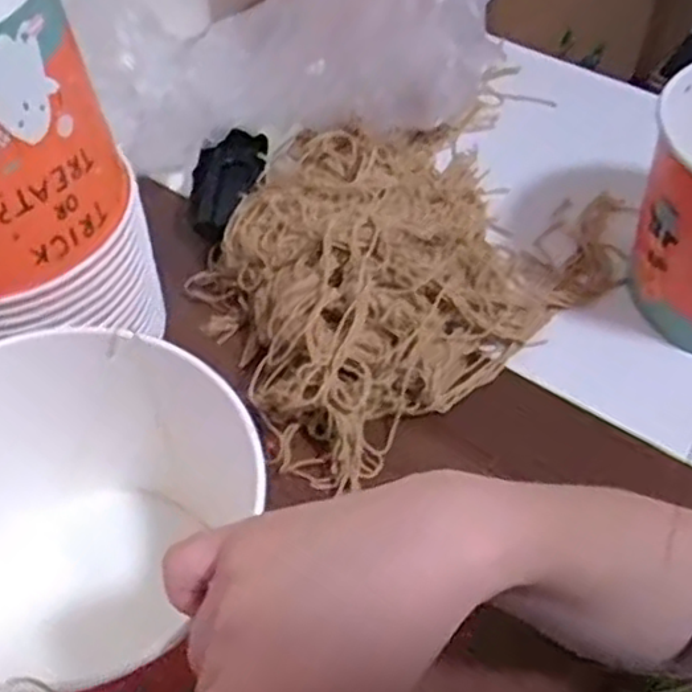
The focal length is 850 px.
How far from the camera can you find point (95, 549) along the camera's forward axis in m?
0.463

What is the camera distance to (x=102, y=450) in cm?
47.5

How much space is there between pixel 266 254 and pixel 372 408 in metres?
0.120

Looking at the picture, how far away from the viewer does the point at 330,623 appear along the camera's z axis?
264 mm

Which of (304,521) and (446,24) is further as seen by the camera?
(446,24)

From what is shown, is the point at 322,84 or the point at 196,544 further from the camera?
the point at 322,84

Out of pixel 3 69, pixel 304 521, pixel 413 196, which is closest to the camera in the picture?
pixel 304 521

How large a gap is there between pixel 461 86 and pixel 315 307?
8.71 inches

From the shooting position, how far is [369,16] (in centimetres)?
58.9

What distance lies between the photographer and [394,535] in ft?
0.902

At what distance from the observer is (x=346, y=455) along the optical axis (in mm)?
501

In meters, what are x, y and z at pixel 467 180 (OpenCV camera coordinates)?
(0.095, -0.130, 0.680)

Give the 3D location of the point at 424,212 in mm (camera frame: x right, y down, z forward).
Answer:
(54, -93, 599)

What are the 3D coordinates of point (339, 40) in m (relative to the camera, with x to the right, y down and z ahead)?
(-0.005, -0.216, 0.609)

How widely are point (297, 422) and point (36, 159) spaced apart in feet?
0.708

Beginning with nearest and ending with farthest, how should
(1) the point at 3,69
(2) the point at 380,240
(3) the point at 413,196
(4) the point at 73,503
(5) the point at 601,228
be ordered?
(1) the point at 3,69, (4) the point at 73,503, (2) the point at 380,240, (3) the point at 413,196, (5) the point at 601,228

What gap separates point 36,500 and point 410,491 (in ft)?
0.856

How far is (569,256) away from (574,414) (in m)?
0.147

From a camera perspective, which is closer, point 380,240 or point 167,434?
point 167,434

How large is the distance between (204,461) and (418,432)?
13.7cm

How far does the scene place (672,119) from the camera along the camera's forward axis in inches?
21.63

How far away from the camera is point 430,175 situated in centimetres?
64.8

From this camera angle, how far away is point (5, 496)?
457 mm
